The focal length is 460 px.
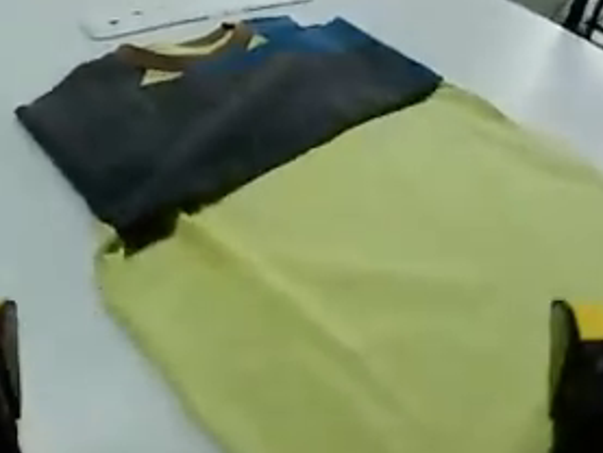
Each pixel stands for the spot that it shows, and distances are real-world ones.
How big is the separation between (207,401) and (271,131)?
0.639 feet

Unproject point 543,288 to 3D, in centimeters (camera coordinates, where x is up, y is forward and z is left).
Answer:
(-4.7, 26.2, -15.1)

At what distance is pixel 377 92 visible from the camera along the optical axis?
0.380m

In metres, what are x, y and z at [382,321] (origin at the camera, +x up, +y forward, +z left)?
(-0.050, 0.231, -0.041)

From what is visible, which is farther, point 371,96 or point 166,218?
point 371,96

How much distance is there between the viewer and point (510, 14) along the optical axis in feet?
2.226

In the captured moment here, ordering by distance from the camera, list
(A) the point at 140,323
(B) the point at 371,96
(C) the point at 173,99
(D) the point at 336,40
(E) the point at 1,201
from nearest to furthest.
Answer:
(A) the point at 140,323, (E) the point at 1,201, (C) the point at 173,99, (B) the point at 371,96, (D) the point at 336,40

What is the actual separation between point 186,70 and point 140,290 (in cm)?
21.3

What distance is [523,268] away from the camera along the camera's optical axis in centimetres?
27.1

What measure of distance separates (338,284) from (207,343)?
0.076m

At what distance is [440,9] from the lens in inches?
23.79

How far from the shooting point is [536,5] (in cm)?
208.6

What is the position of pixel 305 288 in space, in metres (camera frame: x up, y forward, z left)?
(-0.032, 0.237, -0.002)

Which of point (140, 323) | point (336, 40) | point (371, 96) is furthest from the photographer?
point (336, 40)

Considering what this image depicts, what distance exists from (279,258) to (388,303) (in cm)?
6.3

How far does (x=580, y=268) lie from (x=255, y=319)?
221 millimetres

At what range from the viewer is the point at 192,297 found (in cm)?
21.9

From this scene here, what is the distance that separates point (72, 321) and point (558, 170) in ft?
1.231

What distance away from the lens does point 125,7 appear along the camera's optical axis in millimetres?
430

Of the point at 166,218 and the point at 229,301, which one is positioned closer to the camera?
the point at 229,301

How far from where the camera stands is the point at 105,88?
0.317 metres

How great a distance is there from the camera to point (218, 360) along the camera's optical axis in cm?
20.1
